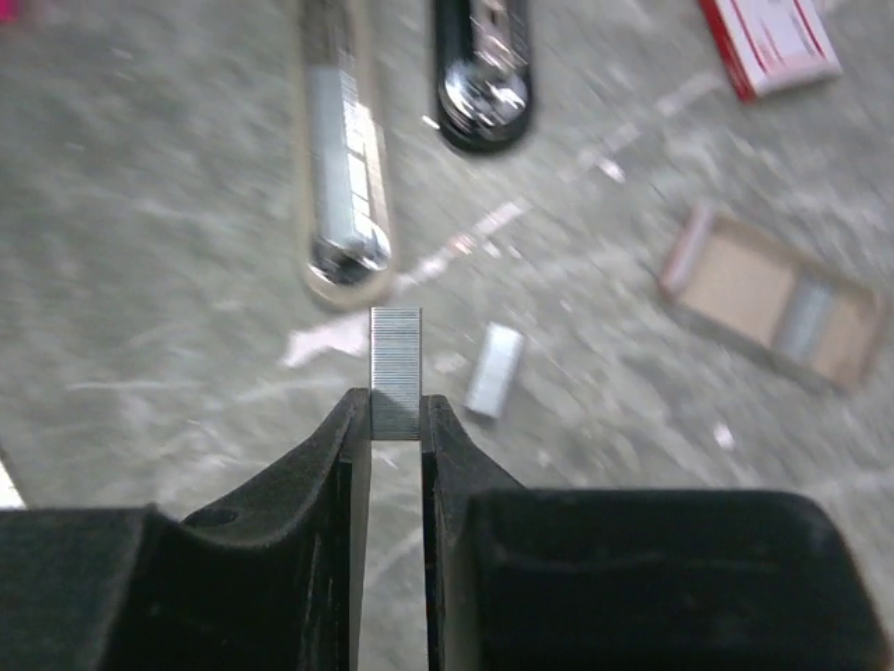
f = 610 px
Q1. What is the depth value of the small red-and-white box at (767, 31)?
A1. 9.7in

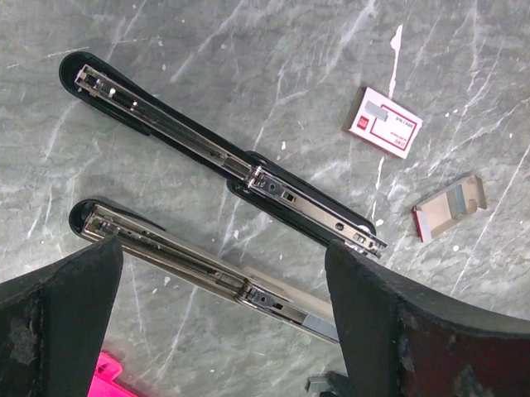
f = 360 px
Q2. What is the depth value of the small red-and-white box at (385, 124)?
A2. 12.1in

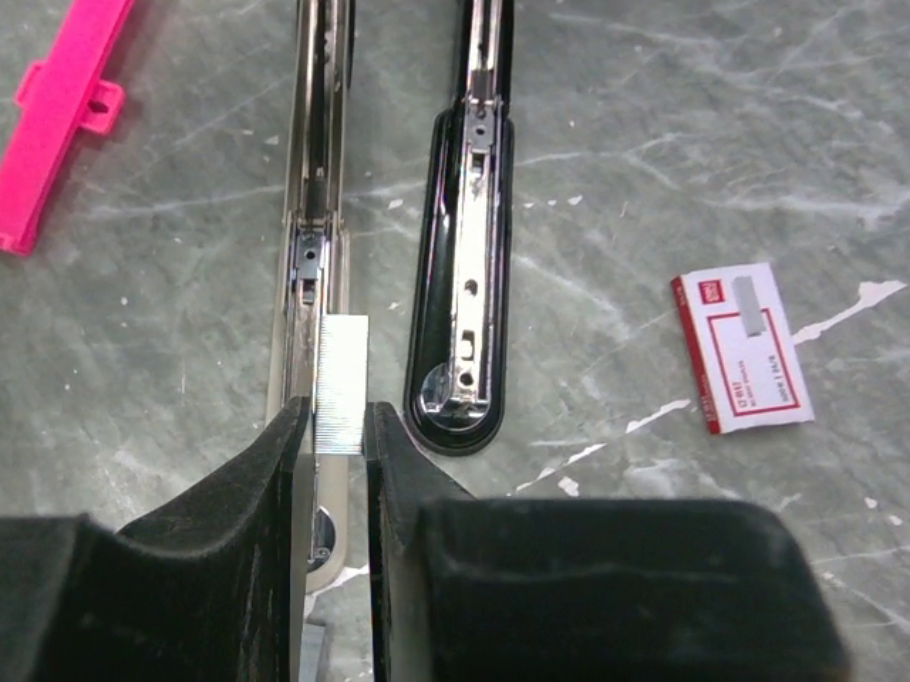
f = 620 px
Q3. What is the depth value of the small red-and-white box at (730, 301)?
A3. 10.2in

